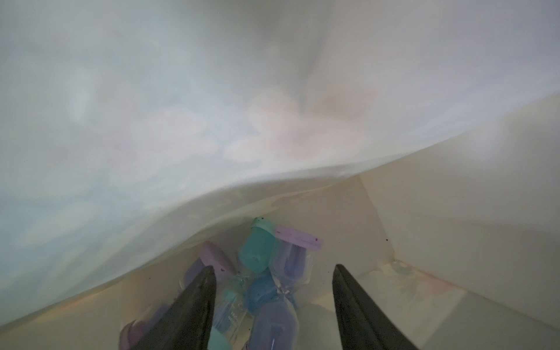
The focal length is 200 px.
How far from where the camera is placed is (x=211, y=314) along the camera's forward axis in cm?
8.5

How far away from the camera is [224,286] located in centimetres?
16.5

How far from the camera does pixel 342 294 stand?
0.262ft

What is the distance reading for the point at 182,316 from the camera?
66mm

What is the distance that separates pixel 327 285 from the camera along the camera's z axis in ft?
0.680

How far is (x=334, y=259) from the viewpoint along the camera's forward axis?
213 mm

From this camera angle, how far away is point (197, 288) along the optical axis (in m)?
0.077

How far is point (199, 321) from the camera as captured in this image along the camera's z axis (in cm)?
7.4
